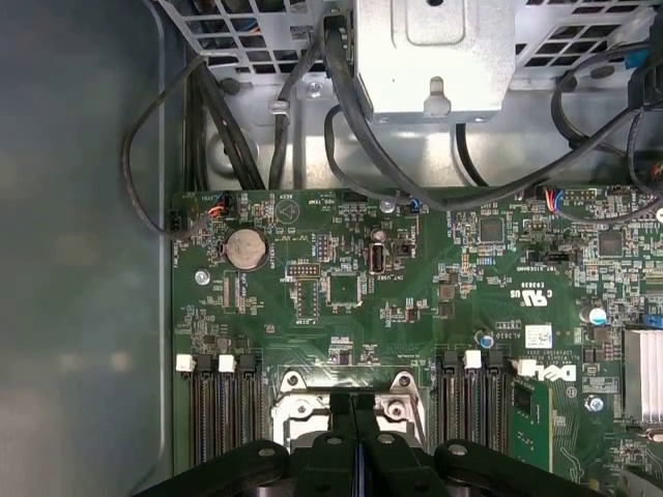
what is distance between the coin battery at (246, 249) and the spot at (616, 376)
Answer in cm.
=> 19.3 centimeters
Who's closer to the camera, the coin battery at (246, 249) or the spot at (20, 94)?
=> the spot at (20, 94)
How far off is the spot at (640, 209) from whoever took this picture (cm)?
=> 19.2 centimeters
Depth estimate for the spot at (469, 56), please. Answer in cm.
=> 12.5 centimeters
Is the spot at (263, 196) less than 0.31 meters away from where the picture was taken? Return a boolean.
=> true
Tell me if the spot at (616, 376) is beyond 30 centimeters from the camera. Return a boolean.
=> false
